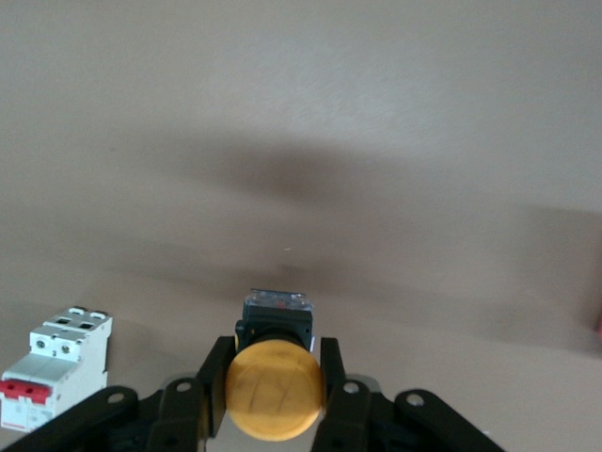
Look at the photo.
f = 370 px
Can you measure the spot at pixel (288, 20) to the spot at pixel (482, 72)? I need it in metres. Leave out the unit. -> 0.134
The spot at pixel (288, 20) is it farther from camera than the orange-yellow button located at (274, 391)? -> yes
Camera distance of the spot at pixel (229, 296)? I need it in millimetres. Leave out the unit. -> 284
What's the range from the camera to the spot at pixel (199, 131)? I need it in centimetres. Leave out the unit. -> 25.5
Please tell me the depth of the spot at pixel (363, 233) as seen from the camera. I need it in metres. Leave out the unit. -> 0.270
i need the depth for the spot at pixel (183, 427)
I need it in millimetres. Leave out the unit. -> 93
